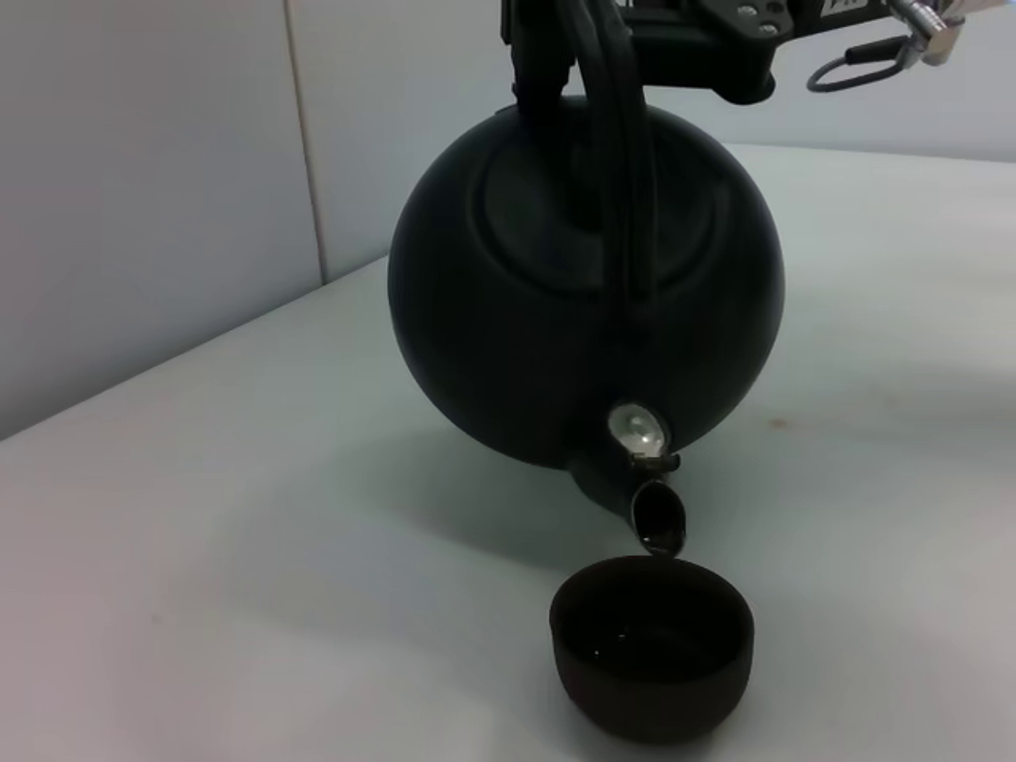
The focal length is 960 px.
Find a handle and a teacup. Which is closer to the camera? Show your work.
Handle: pixel (610, 173), depth ≈ 23.9 cm
Teacup: pixel (653, 650), depth ≈ 26.5 cm
Depths: 23.9 < 26.5
Closer: handle
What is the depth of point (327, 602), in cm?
30.3
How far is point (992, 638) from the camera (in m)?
0.272
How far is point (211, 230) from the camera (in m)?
0.490
